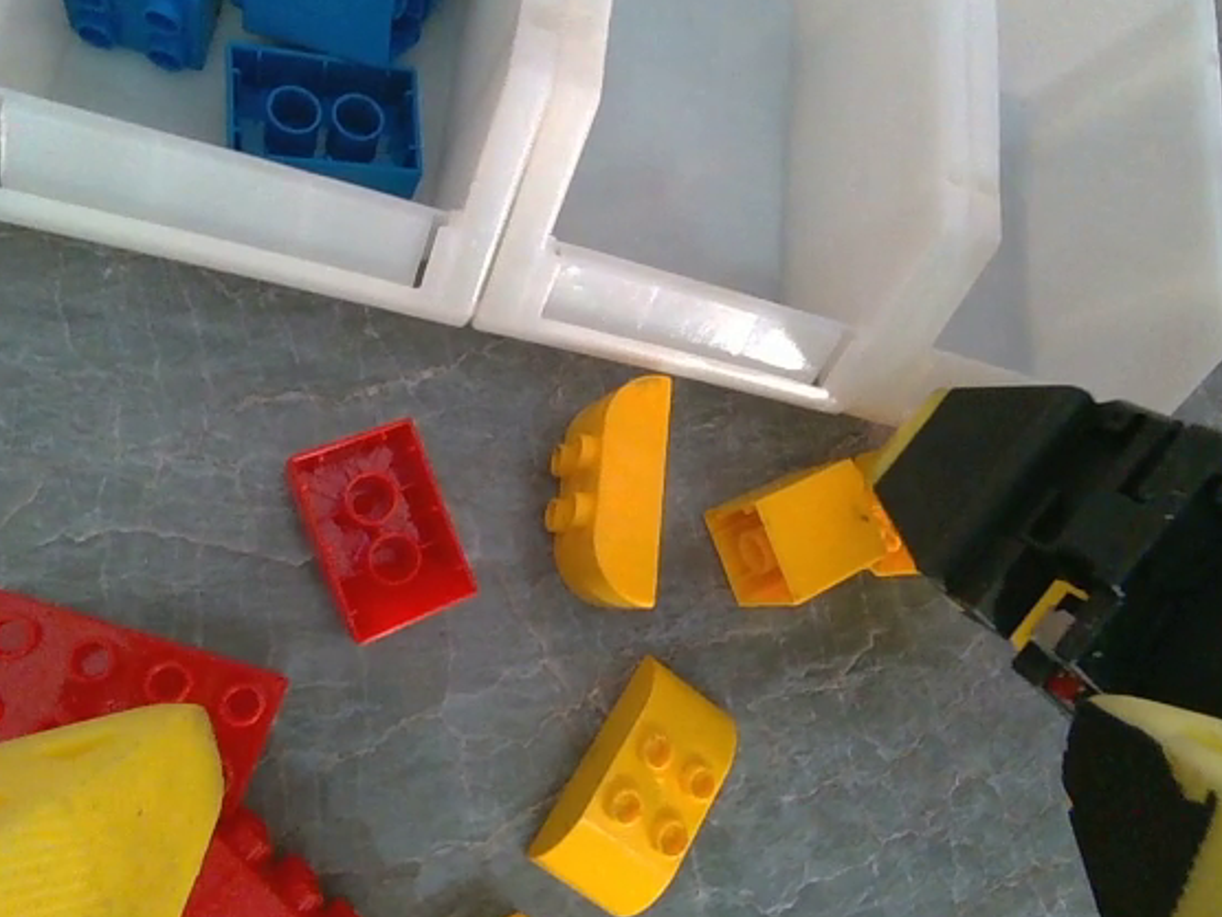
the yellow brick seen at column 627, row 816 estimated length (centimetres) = 5.9
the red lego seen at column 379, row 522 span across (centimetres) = 3.1
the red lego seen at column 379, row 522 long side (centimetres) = 4.7
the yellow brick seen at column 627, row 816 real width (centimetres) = 3.5
